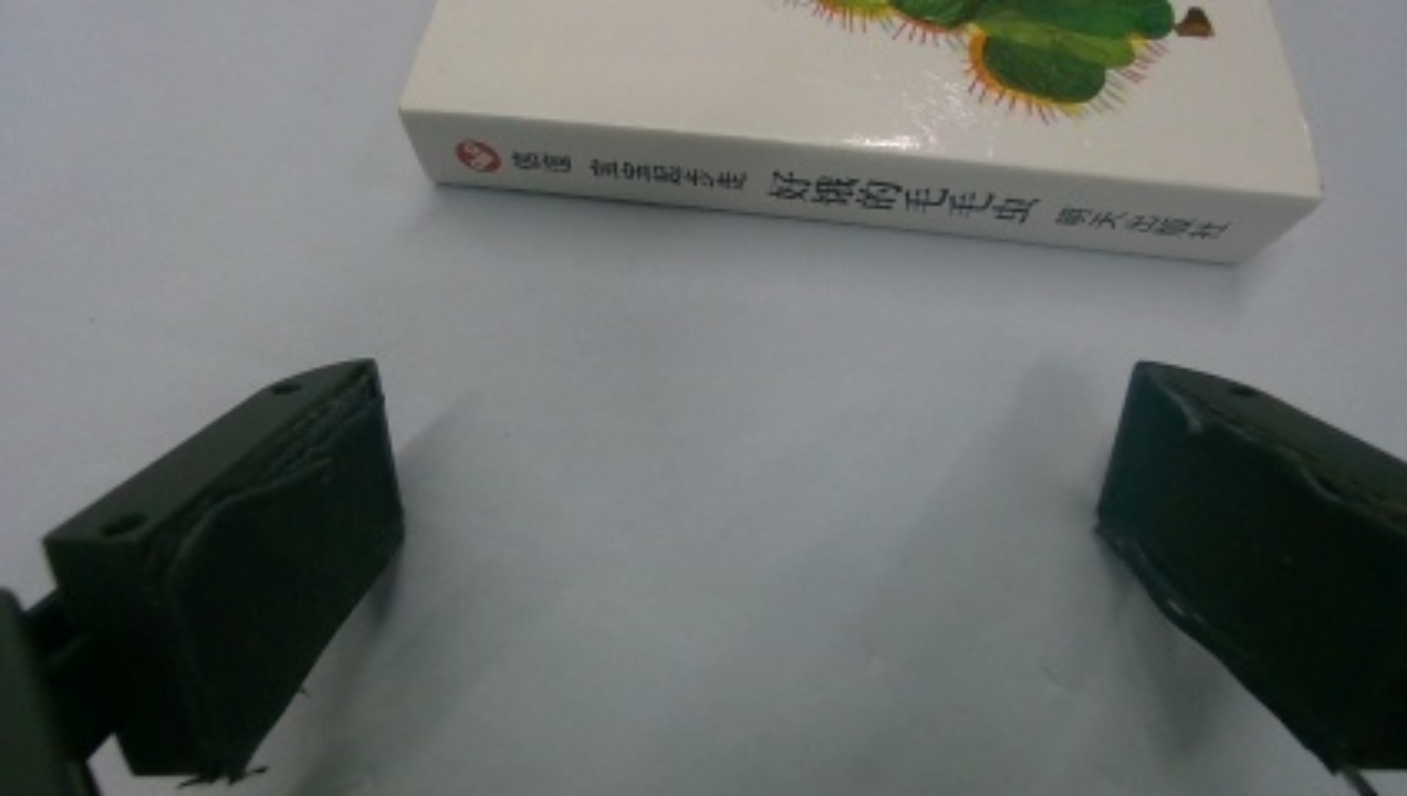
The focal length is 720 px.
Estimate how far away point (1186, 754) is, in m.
0.086
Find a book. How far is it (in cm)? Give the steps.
Position in the image: (864, 124)
Opposite edges: (406, 131), (1309, 131)
Apparent size = 1309 - 406 = 903 px
Actual size: about 13.0 cm
Distance from the camera = focal length * actual size / apparent size = 720 * 13.0 / 903 = 10.4 cm
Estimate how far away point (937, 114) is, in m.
0.102
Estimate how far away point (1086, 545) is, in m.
0.095
